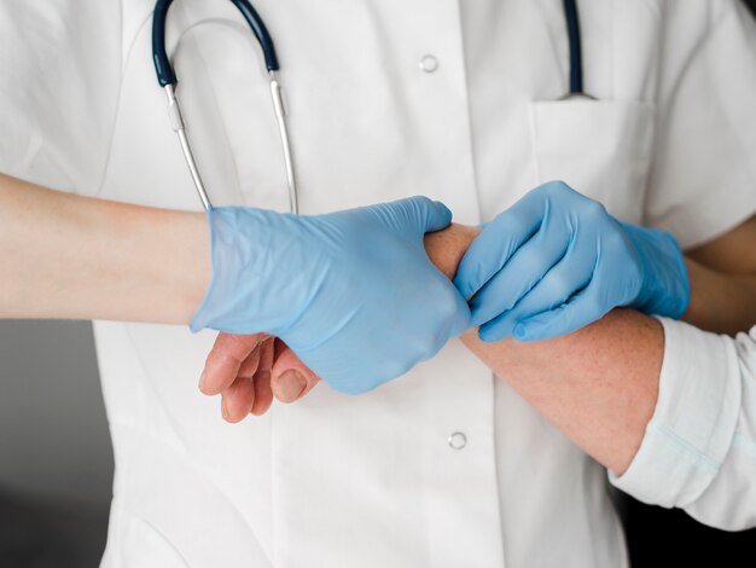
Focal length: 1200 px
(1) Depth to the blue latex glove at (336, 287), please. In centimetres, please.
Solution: 70.8 centimetres
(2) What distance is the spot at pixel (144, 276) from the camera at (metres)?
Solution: 0.708 metres
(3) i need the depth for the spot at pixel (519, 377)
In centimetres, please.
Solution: 82.4 centimetres
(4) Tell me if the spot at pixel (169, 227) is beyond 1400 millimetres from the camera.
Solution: No
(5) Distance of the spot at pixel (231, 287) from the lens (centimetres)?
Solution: 69.6 centimetres
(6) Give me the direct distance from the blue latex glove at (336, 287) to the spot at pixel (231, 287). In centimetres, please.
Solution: 6.2 centimetres
